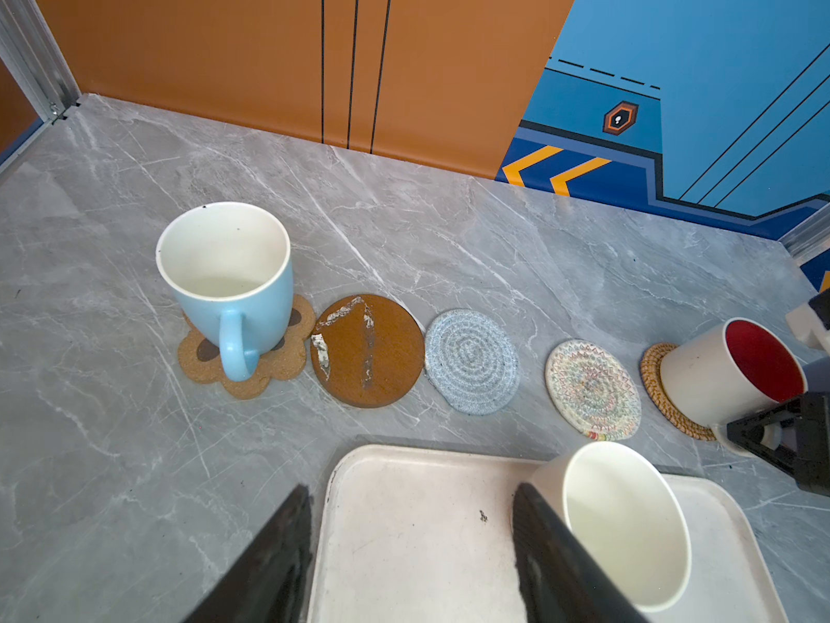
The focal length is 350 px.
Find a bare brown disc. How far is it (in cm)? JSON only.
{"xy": [367, 351], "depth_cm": 33.1}
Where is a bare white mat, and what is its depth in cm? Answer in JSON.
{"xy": [416, 540], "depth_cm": 26.7}
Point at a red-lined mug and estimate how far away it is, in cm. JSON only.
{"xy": [721, 378], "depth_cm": 32.4}
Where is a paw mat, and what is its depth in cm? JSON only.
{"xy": [281, 366], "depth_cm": 31.1}
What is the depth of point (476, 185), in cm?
52.1
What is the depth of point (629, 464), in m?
0.234
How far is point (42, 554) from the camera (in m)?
0.222
